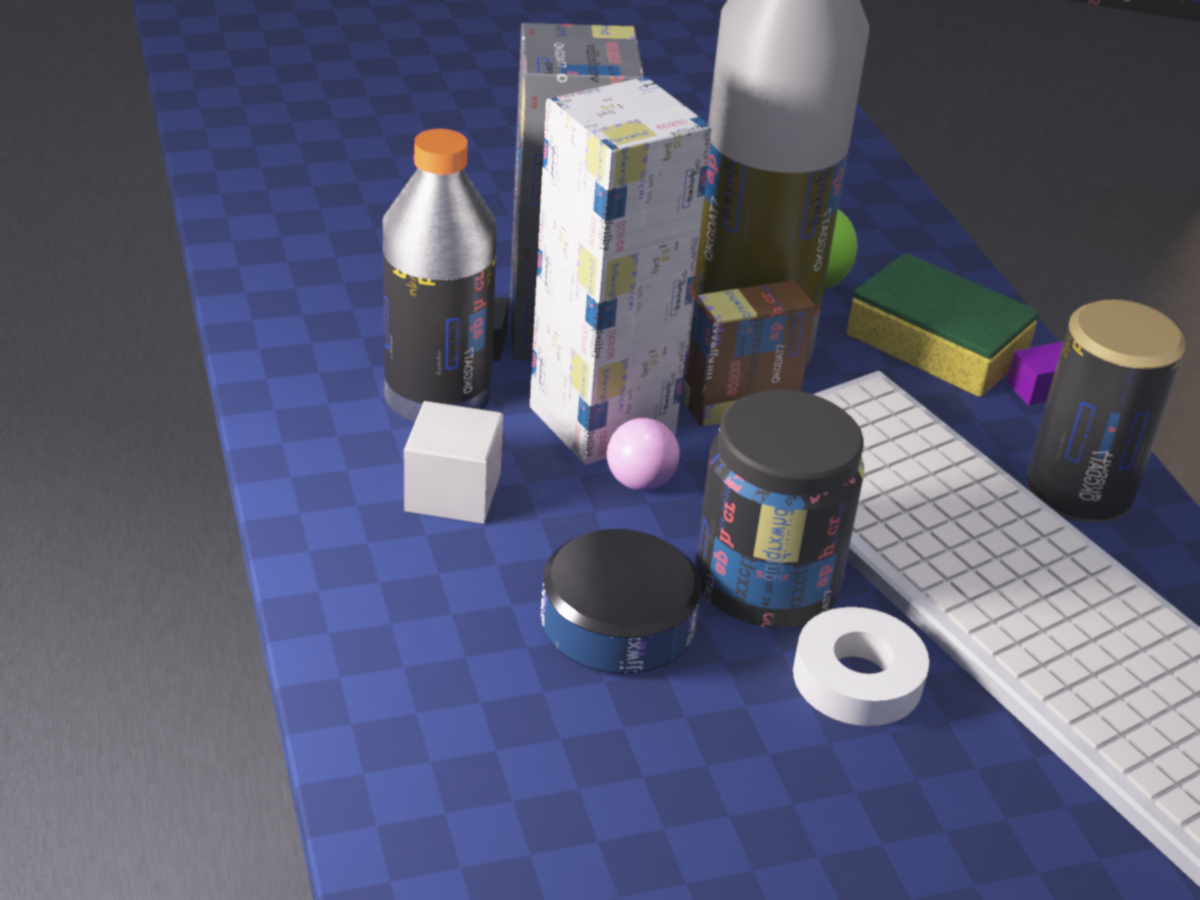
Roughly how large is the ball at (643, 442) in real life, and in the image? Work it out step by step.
True size ≈ 4.2 cm
Endpoints: (643, 418), (643, 489)
Apparent size = 489 − 418 = 71 px
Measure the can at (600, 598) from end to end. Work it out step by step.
True size ≈ 8.2 cm
Endpoints: (542, 594), (698, 607)
Apparent size = √((698 − 542)² + (607 − 594)²) = 157 px
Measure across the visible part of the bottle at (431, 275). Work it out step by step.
True size ≈ 6.6 cm
Endpoints: (383, 275), (494, 275)
Apparent size = 494 − 383 = 111 px
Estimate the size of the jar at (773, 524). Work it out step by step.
True size ≈ 12.9 cm
Endpoints: (753, 624), (801, 392)
Apparent size = √((801 − 753)² + (624 − 392)²) = 237 px
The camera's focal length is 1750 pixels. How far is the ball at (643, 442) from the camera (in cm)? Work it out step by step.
Depth = focal length × true size ÷ apparent size = 1750 × 4.2 ÷ 71 = 103.5 cm
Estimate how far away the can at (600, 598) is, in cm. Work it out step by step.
Depth = focal length × true size ÷ apparent size = 1750 × 8.2 ÷ 157 = 91.4 cm
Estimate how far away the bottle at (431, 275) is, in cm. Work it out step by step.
Depth = focal length × true size ÷ apparent size = 1750 × 6.6 ÷ 111 = 104.1 cm
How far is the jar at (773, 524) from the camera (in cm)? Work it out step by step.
Depth = focal length × true size ÷ apparent size = 1750 × 12.9 ÷ 237 = 95.3 cm
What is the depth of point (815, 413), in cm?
93.6
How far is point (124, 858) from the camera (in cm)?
172.0
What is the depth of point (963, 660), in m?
0.943
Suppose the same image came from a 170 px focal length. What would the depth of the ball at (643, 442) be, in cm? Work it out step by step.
Depth = focal length × true size ÷ apparent size = 170 × 4.2 ÷ 71 = 10.1 cm
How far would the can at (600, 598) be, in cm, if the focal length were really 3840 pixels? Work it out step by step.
Depth = focal length × true size ÷ apparent size = 3840 × 8.2 ÷ 157 = 200.6 cm
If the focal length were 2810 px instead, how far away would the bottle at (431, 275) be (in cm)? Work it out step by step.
Depth = focal length × true size ÷ apparent size = 2810 × 6.6 ÷ 111 = 167.1 cm
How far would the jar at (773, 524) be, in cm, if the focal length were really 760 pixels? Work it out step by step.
Depth = focal length × true size ÷ apparent size = 760 × 12.9 ÷ 237 = 41.4 cm
